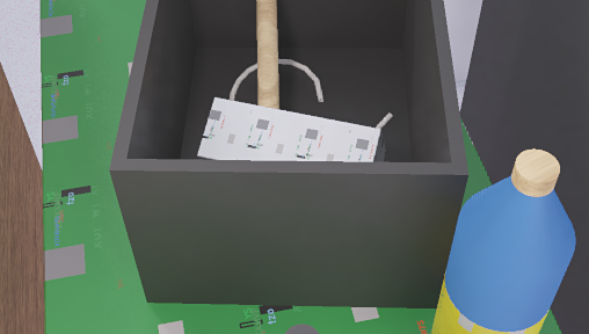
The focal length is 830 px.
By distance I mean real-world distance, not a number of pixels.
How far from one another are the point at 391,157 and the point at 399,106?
8.4cm

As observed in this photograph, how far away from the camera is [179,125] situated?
975mm

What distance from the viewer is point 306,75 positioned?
1.072m

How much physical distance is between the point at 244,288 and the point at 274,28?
1.047ft

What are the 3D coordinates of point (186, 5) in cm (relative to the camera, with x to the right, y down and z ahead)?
(-13.3, -19.9, 101.3)

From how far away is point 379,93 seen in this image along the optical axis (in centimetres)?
105.1

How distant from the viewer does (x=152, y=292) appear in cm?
85.1

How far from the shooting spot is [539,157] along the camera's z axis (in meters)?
0.583

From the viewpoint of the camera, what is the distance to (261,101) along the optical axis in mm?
944

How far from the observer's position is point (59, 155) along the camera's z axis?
3.264 feet

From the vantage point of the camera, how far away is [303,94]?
105.1 centimetres

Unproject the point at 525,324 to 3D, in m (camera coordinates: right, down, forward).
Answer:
(0.183, 0.124, 0.665)

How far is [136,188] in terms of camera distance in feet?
2.347

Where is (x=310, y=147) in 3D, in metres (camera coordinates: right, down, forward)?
(0.016, -0.019, 0.843)
